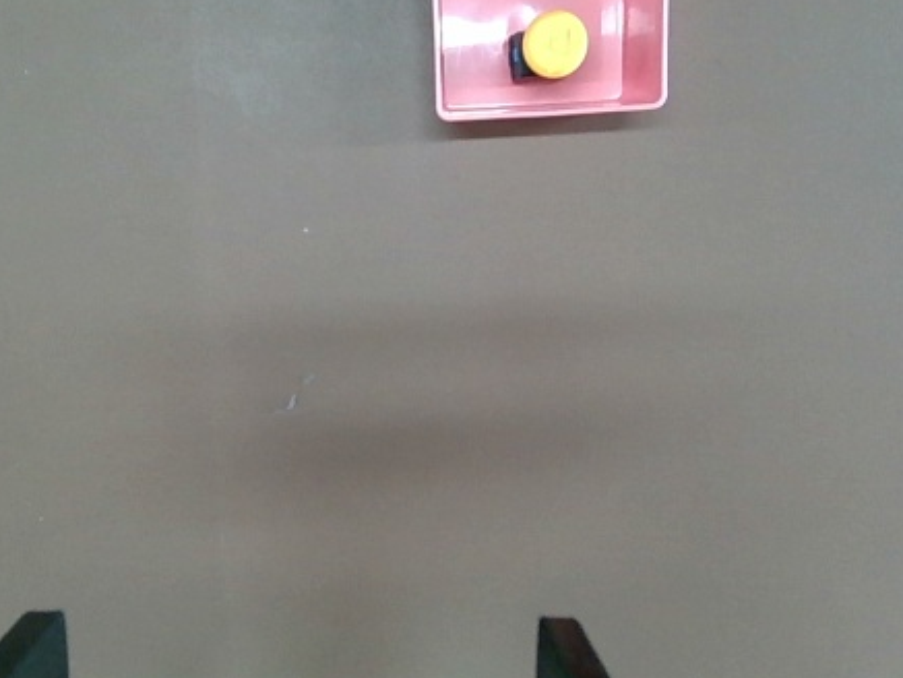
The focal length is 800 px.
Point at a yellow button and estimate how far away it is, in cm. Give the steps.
Pixel: (556, 34)
Edges: (555, 11), (555, 77)
Size in pixels = 77 − 11 = 66 px
True size ≈ 3.9 cm
Depth = focal length × true size ÷ size in pixels = 800 × 3.9 ÷ 66 = 47.3 cm
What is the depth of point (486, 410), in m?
0.620
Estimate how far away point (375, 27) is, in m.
0.560
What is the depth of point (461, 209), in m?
0.587
